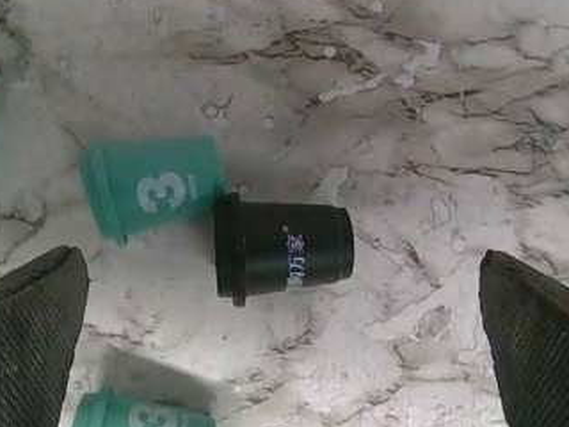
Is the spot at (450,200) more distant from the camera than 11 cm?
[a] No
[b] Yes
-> [b]
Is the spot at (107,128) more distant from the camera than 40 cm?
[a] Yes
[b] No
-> [b]
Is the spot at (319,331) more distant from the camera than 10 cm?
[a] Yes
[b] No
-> [a]
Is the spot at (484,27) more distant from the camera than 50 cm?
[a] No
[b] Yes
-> [a]
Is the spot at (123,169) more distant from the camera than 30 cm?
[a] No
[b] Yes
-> [a]
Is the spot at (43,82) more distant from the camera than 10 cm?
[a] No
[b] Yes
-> [b]
